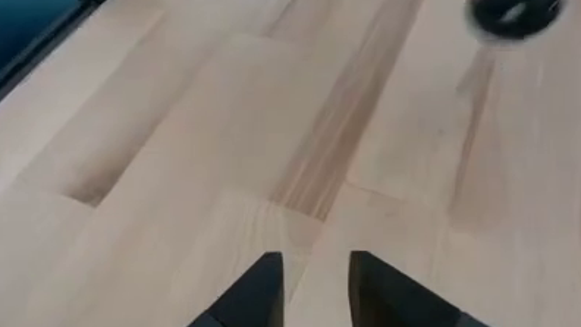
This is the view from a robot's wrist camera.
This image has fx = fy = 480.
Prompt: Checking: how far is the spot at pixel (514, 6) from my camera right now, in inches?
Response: The depth is 6.6 inches.

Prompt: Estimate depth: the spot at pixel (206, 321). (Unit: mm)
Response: 70 millimeters.

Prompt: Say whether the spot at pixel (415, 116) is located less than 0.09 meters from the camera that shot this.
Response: No.

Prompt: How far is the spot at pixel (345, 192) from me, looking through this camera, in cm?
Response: Estimated at 20.0 centimeters.

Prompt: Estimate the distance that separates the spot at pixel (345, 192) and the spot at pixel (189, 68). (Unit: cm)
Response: Around 11.1 centimeters.

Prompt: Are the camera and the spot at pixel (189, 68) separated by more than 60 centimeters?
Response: No.

